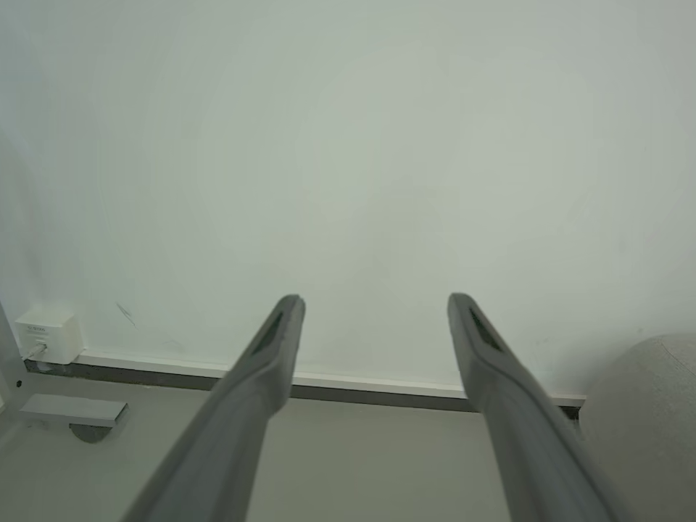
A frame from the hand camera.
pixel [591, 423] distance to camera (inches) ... 23.2
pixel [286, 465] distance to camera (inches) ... 24.6
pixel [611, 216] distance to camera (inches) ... 23.0
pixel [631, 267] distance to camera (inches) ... 24.5
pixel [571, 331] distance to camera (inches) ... 26.8
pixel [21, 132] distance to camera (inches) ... 22.1
